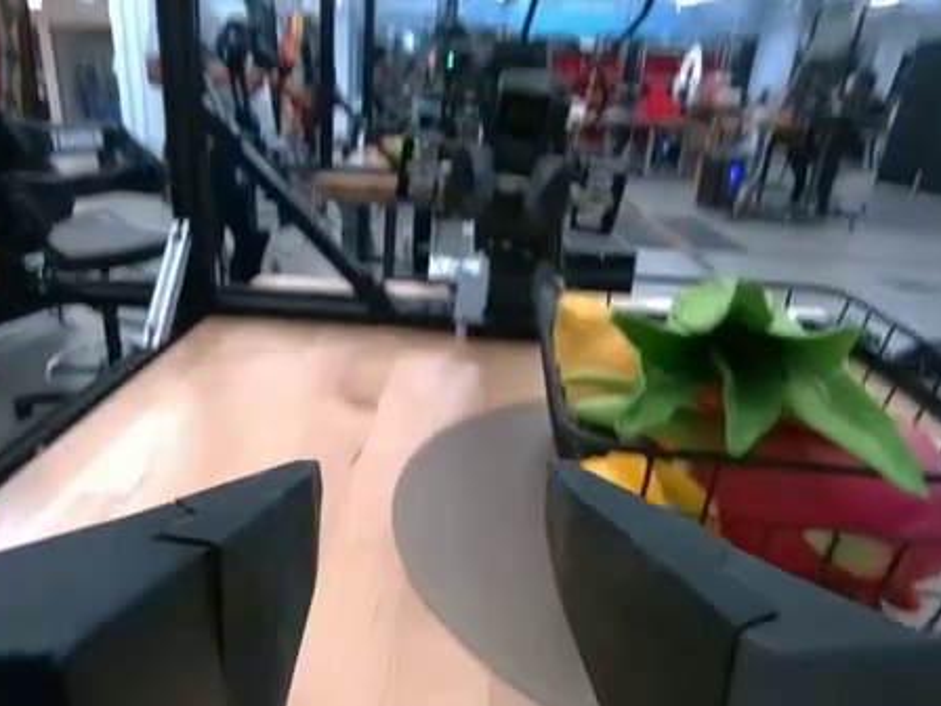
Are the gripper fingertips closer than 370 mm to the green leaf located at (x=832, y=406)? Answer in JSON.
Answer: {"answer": true}
